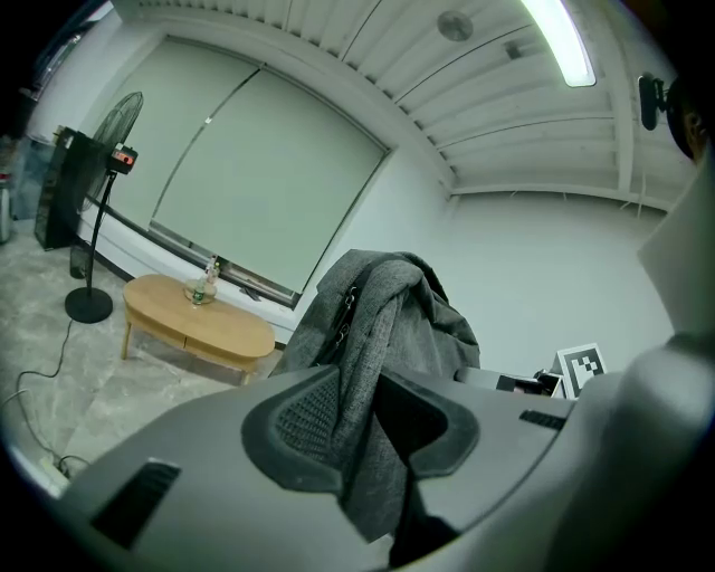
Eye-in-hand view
Where along the depth axis is point (440, 197), counting from the camera? 2.42 m
Which is at a greater distance from the camera, point (239, 340) or point (339, 227)? Point (339, 227)
Camera-to-point (297, 184) range? 1.73 m
What distance separates point (458, 143) from the camera? 1.68 m
